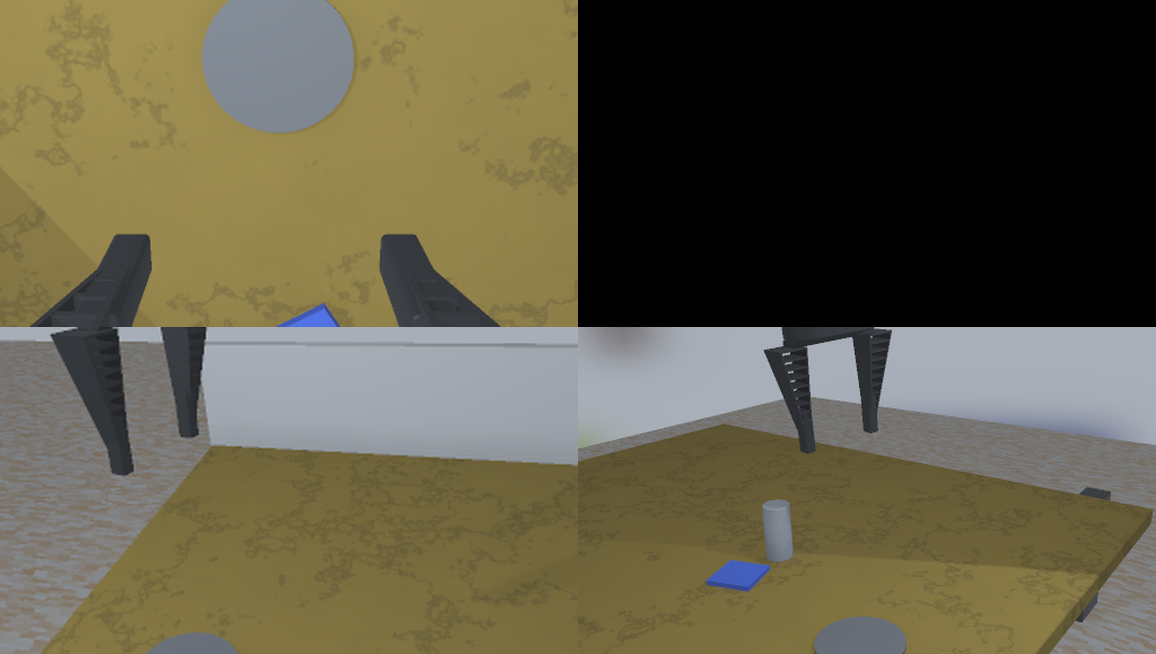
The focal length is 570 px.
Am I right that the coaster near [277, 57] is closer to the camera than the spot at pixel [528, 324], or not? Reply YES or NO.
YES
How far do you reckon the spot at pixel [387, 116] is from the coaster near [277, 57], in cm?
8.6
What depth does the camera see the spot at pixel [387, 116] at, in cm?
39.6
